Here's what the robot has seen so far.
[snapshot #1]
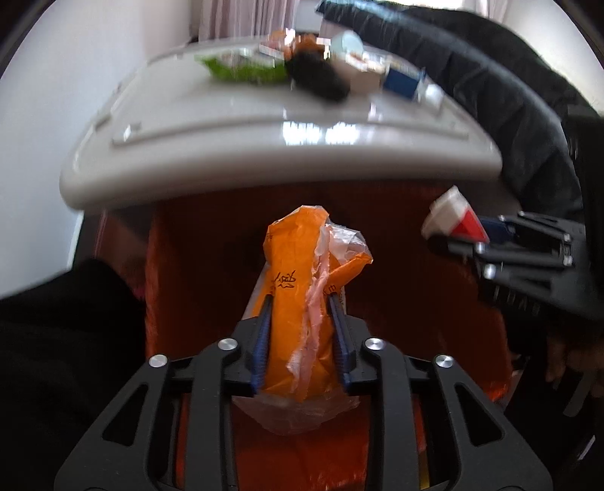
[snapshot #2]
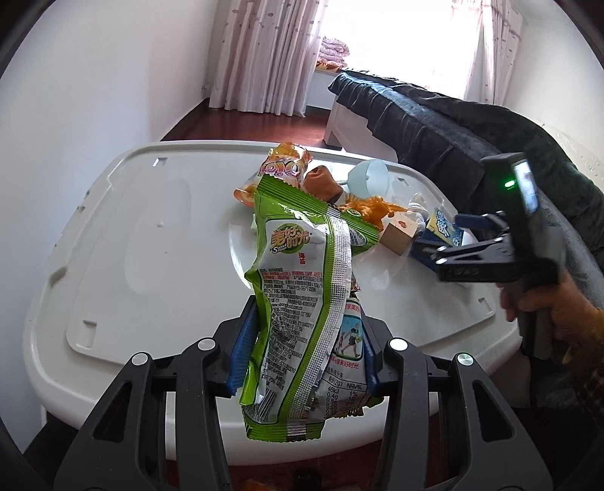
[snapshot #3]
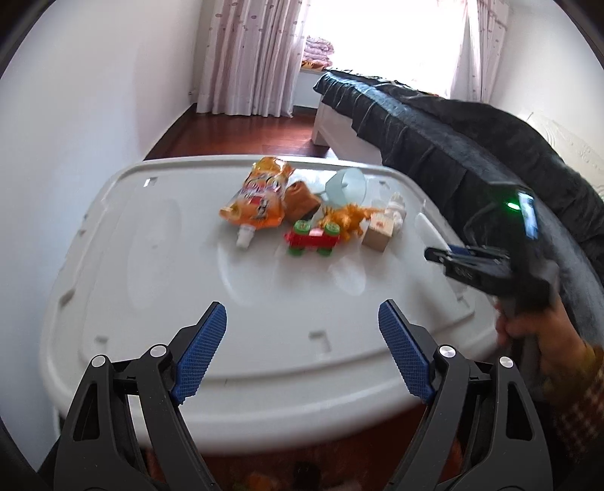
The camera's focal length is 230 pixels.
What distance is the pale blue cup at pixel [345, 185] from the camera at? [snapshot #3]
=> 12.9 inches
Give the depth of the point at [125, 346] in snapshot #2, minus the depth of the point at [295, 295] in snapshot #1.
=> 1.1 inches
